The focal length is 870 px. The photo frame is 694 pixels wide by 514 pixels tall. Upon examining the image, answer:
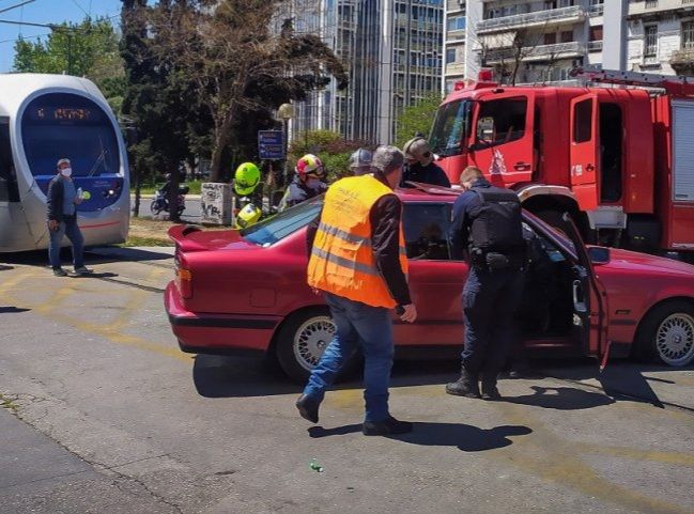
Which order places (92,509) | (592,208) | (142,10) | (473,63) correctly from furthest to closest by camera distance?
(473,63), (142,10), (592,208), (92,509)

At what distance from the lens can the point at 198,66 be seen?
24.9 m

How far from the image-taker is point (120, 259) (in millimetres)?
15531

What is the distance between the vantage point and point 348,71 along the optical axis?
86.3ft

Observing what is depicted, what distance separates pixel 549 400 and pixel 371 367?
1736mm

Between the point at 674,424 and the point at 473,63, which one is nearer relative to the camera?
the point at 674,424

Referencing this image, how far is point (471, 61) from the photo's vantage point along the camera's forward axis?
241 ft

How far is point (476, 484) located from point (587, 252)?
8.60 ft

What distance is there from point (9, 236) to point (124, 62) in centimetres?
1506

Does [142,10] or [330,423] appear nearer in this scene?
[330,423]

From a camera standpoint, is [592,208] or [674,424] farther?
[592,208]

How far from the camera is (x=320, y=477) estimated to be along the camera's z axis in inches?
191

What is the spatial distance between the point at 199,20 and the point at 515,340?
1969cm

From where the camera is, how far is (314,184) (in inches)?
405

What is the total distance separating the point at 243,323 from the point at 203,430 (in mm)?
1033

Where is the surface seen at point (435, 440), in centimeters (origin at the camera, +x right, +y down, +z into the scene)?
(56, 116, 548)

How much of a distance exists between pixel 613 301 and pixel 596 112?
5682mm

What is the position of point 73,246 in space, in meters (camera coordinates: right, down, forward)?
(-4.09, -0.16, 12.99)

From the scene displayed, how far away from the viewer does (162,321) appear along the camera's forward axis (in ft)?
31.0

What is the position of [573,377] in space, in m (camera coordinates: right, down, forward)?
(1.86, 0.99, 7.11)

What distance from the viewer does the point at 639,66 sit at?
181 feet

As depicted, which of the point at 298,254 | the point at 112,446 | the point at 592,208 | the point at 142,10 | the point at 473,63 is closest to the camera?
the point at 112,446

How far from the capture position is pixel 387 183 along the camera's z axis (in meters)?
5.38
